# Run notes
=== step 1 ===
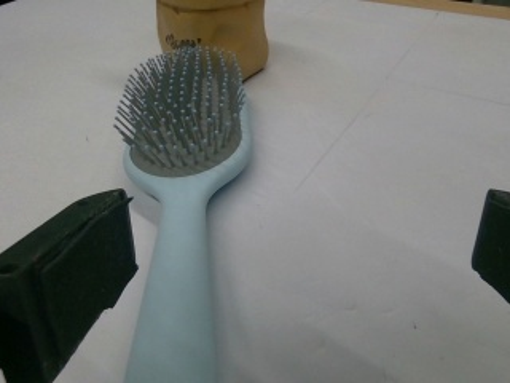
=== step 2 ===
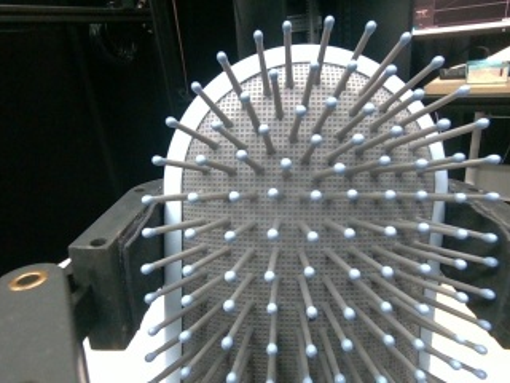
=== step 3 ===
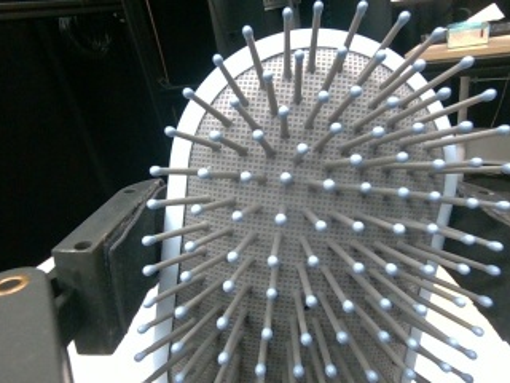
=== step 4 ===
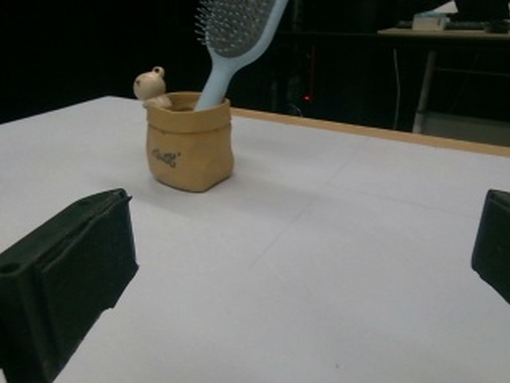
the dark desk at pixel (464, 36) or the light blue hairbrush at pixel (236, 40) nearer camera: The light blue hairbrush
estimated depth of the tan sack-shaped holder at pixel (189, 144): 30.4 centimeters
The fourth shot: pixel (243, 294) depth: 21.0 centimeters
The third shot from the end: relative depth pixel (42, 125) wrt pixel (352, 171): 94.0 centimeters
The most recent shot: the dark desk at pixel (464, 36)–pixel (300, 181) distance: 92.1 centimeters
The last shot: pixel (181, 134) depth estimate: 30.1 centimeters
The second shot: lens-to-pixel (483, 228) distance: 8.0 centimeters
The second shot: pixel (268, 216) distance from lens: 9.0 centimeters
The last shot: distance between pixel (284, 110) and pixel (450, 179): 166.0 centimeters
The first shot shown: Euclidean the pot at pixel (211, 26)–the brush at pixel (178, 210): 13.9 centimeters
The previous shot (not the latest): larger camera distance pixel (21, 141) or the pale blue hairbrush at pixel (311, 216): Pixel (21, 141)
